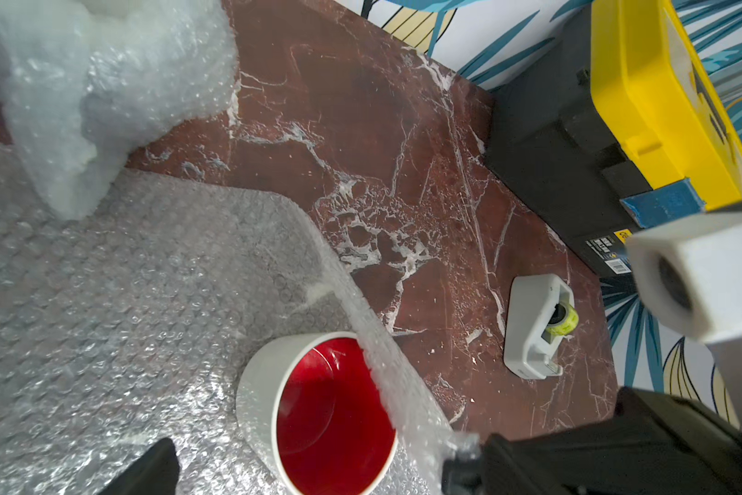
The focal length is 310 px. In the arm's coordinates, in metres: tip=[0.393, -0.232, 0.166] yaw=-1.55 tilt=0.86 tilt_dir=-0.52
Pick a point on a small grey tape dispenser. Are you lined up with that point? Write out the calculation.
Small grey tape dispenser: pixel (538, 329)
Spot straight below the gripper: (220, 395)
Error right in the picture ≈ 0.348 m
Error up in the picture ≈ 0.052 m
Picture right, in the arm's axes = (cos(yaw), sin(yaw)) = (cos(-1.55), sin(-1.55)) = (0.021, -1.000)
Picture up, in the arm's axes = (-sin(yaw), cos(yaw)) = (1.000, 0.021)
Move = error right · picture right + error up · picture up = 0.348 · (0.021, -1.000) + 0.052 · (1.000, 0.021) = (0.059, -0.347) m
Target = tip + move = (0.393, -0.232) + (0.059, -0.347) = (0.452, -0.579) m
Distance to move = √(0.059² + (-0.347)²) = 0.352 m
Lined up (within 0.02 m)? 0.352 ≥ 0.02, so no
